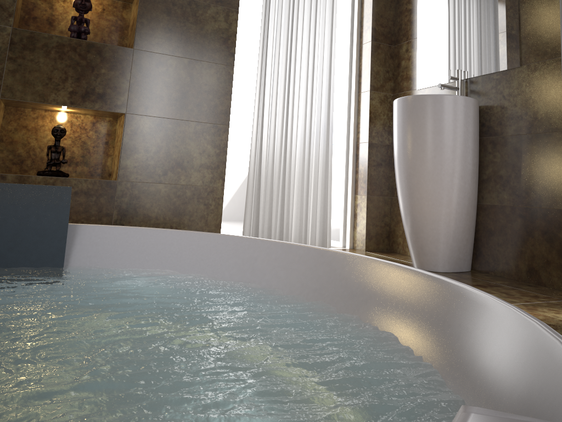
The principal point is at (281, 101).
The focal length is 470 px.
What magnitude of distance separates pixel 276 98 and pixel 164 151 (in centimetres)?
74

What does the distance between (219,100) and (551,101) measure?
1736mm

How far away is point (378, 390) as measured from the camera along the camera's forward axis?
73 cm

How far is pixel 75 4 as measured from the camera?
2.59m

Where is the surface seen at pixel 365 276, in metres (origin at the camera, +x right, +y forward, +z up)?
(0.21, 1.20, -0.44)

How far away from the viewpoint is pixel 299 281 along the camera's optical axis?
1.33m

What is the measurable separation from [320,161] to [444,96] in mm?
906

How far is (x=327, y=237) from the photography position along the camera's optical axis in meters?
2.96

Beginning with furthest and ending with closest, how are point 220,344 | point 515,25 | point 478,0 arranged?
point 478,0
point 515,25
point 220,344

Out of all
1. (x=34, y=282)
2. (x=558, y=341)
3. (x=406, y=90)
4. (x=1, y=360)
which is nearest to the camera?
(x=558, y=341)

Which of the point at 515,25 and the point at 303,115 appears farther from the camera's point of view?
the point at 303,115

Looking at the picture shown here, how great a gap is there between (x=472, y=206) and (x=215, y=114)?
1479 millimetres

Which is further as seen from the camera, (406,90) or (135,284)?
(406,90)

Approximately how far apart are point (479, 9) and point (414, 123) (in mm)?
830

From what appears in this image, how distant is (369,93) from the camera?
3.27m

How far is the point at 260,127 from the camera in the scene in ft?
9.20

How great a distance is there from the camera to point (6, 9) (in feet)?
7.71

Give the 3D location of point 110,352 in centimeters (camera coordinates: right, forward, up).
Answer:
(-29, 80, -42)

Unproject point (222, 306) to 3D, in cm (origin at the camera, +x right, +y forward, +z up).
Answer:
(-14, 112, -49)

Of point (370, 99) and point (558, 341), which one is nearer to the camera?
point (558, 341)

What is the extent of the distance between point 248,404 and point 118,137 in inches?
86.5

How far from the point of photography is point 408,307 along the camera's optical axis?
101 cm

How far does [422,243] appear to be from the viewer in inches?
95.9
